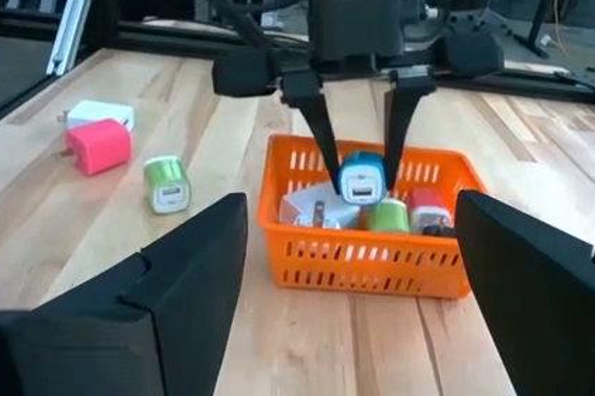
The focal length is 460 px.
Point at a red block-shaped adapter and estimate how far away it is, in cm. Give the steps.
Pixel: (97, 141)
Endpoints: (92, 123), (109, 168)
Size in the image = √((109 - 92)² + (168 - 123)²) = 48 px
Actual size ≈ 3.9 cm
Depth = focal length × actual size / size in the image = 460 × 3.9 / 48 = 37.4 cm
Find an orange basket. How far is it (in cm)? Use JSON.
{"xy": [354, 261], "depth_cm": 27.8}
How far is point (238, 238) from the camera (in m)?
0.097
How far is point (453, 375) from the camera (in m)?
0.252
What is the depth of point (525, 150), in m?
0.517
